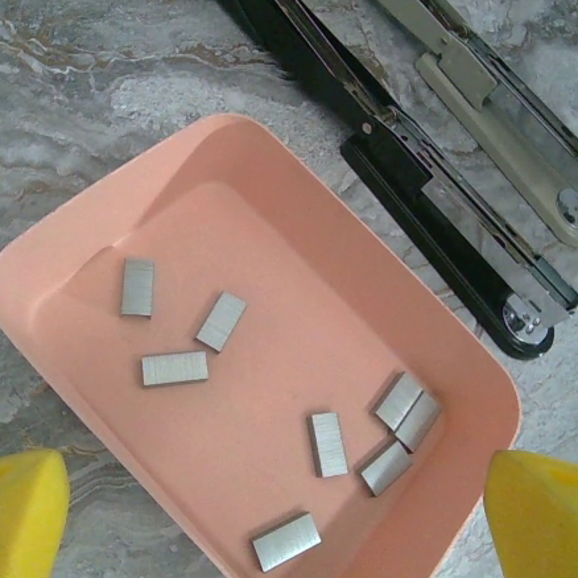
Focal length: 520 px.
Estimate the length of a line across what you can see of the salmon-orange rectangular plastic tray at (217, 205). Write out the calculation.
True size ≈ 18.2 cm
Edges: (97, 183), (441, 555)
Size in the image = sqrt((441 - 97)^2 + (555 - 183)^2) = 507 px
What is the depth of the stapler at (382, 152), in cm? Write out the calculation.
True size ≈ 3.9 cm
Edges: (358, 175), (414, 123)
Size in the image = sqrt((414 - 358)^2 + (175 - 123)^2) = 76 px
Distance from the camera = focal length * true size / size in the image = 520 * 3.9 / 76 = 26.7 cm
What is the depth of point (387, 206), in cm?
27.8
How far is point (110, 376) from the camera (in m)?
0.208
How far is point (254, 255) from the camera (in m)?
0.245
